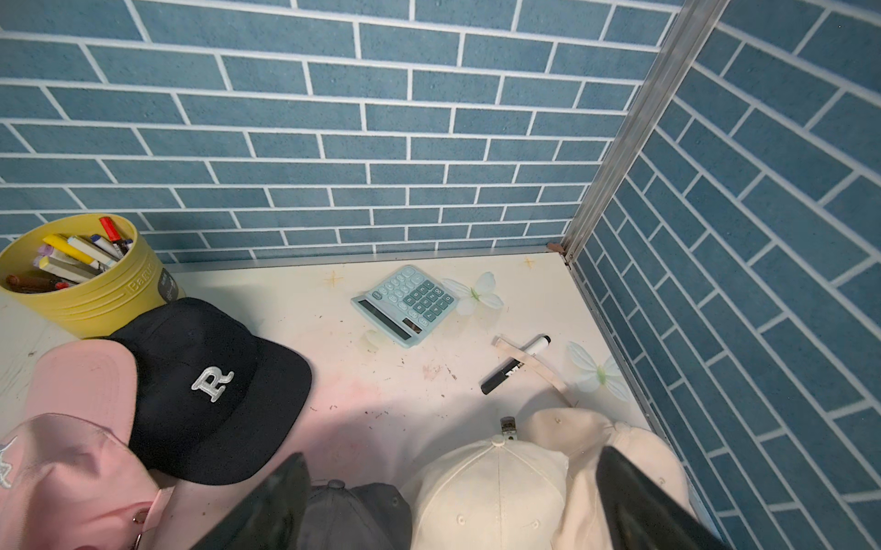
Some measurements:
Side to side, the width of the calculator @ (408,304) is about 4.7 in.
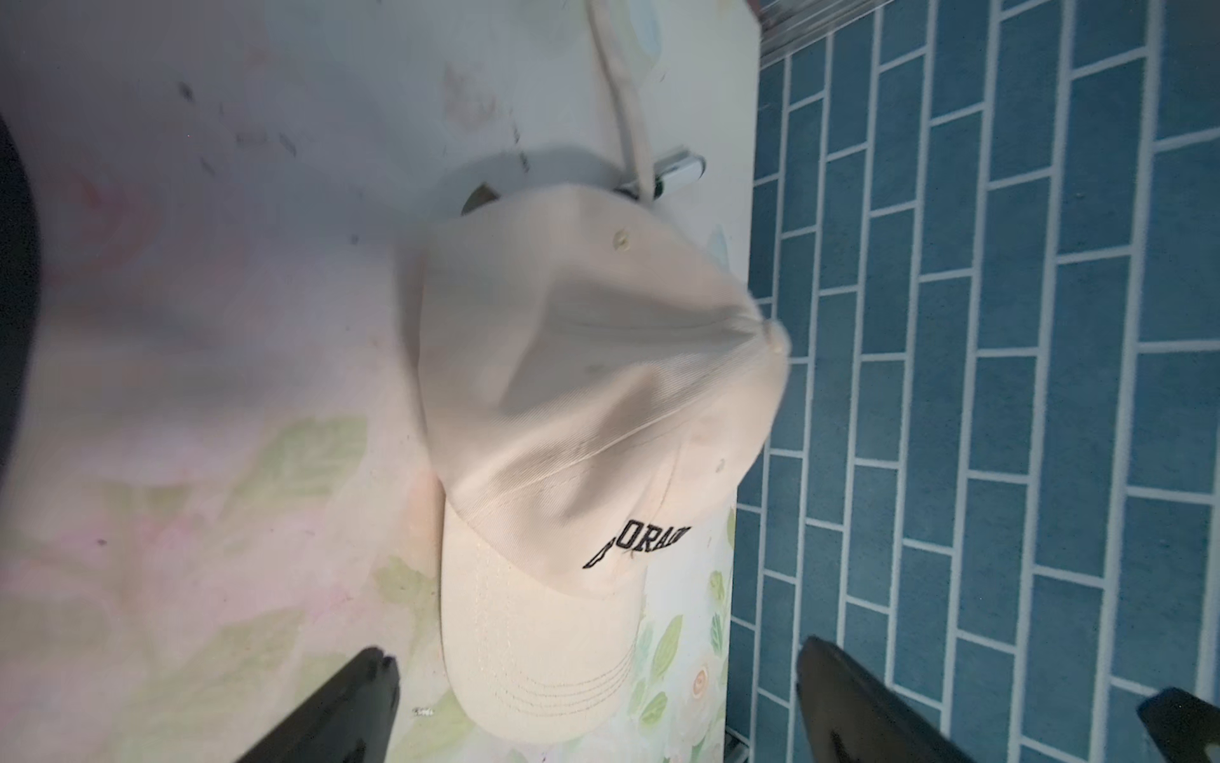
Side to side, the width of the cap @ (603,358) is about 5.8 in.
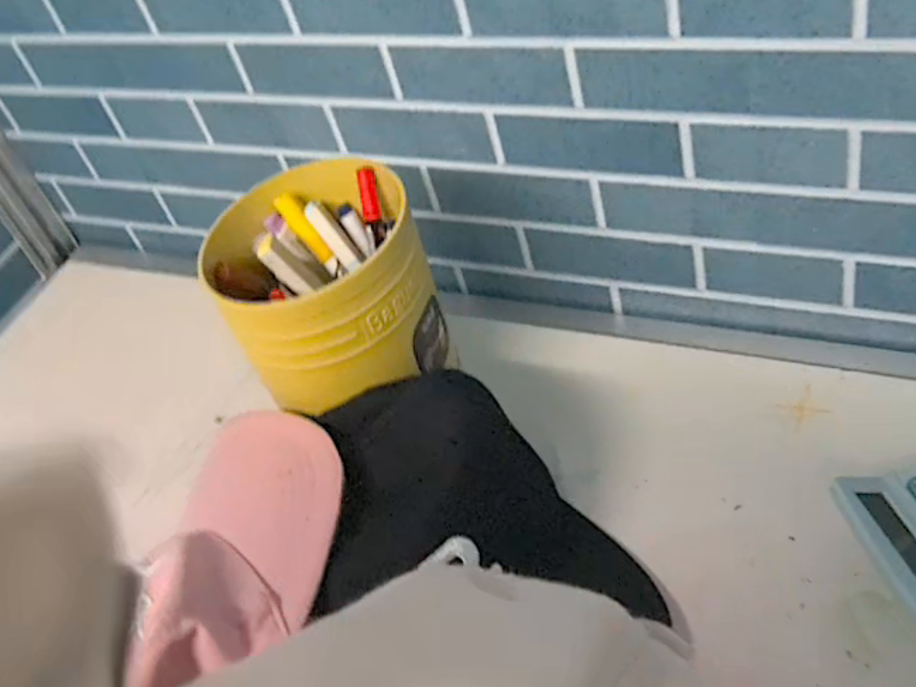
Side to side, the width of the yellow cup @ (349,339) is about 4.3 in.
